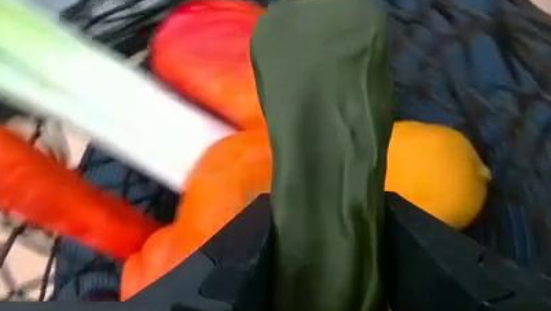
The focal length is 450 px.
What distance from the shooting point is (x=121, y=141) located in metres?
0.216

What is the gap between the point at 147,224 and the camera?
0.262 m

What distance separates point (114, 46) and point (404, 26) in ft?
0.764

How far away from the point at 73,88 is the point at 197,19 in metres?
0.067

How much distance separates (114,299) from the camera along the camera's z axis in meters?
0.262

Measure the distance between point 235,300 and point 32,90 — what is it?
0.193 meters

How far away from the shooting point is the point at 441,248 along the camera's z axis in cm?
7.4

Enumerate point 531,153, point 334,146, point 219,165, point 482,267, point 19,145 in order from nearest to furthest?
point 482,267
point 334,146
point 219,165
point 531,153
point 19,145

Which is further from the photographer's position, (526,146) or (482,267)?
(526,146)

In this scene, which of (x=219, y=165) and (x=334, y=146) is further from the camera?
(x=219, y=165)

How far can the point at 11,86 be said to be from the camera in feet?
0.689

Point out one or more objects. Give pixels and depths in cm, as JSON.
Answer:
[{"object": "green pickle", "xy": [320, 145], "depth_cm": 9.2}]

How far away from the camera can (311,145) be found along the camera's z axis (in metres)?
0.092

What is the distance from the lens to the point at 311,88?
93mm

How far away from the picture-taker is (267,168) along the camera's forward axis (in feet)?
0.566

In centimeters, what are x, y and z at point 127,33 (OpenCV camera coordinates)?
(-11.9, -9.8, 35.3)

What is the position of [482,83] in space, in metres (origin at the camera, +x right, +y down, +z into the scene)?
(0.106, -0.037, 0.223)

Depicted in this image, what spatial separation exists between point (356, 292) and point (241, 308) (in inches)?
1.41
